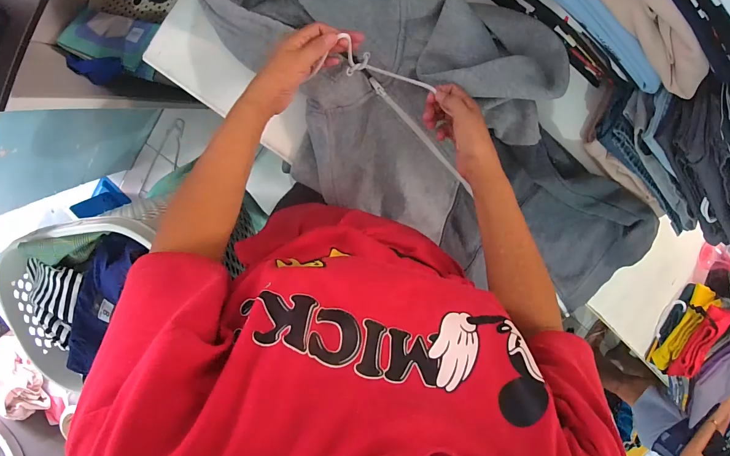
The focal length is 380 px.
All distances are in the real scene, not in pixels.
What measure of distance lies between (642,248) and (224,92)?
78.8 cm

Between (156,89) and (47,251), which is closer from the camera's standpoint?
(47,251)

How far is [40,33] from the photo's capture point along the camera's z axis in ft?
1.678

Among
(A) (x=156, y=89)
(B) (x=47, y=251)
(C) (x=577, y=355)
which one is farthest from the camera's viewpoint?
(A) (x=156, y=89)

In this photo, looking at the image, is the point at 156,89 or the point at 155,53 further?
the point at 156,89

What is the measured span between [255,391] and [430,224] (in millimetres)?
416

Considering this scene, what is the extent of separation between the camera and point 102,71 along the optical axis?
589mm

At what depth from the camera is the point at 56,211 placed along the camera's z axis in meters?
0.881

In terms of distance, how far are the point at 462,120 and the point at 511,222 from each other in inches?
5.03

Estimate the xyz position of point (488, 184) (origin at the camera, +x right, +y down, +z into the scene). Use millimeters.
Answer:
(139, -45, 405)

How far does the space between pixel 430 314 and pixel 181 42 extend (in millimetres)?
496

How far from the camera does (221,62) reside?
0.472 meters

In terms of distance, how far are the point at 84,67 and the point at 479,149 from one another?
2.553 feet

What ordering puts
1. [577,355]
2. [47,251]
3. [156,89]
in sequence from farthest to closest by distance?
1. [156,89]
2. [47,251]
3. [577,355]

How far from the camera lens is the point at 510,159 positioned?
539mm

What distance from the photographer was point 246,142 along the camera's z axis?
0.361 meters

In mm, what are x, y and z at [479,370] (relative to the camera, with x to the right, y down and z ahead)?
(84, 104, 250)

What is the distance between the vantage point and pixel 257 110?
0.358 metres

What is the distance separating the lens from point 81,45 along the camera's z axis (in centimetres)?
56.5

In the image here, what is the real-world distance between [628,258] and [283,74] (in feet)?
2.268

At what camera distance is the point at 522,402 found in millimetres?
224

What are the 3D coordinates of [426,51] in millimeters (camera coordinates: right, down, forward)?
(89, -235, 464)
